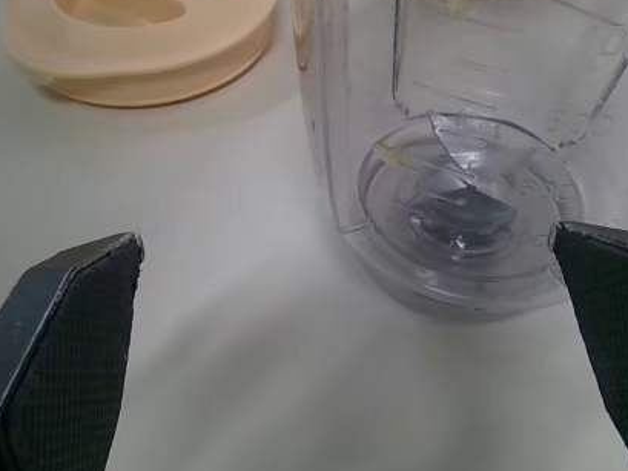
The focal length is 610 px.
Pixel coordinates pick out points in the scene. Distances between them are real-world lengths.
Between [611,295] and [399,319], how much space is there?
0.327ft

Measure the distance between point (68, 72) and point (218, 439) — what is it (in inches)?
6.43

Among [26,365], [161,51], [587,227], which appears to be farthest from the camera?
[161,51]

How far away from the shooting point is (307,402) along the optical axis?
6.60 inches

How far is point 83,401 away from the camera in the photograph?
7.2 centimetres

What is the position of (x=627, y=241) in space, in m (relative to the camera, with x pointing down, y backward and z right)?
(0.001, -0.088, 0.045)

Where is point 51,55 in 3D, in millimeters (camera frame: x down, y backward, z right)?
(-76, -249, -111)

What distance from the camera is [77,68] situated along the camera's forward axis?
0.243m

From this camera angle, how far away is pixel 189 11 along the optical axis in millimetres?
266

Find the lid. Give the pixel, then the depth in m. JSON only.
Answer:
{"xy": [140, 13], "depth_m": 0.277}

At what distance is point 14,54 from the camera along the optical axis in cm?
25.0

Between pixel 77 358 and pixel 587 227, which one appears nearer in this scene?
pixel 77 358

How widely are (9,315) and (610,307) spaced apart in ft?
0.264

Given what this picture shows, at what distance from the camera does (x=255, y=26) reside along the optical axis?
0.268 meters

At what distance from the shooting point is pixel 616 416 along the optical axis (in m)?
0.088

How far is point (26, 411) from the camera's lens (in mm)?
60

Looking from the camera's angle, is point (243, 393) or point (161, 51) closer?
point (243, 393)

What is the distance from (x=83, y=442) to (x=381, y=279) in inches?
5.19

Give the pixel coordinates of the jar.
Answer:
(475, 55)
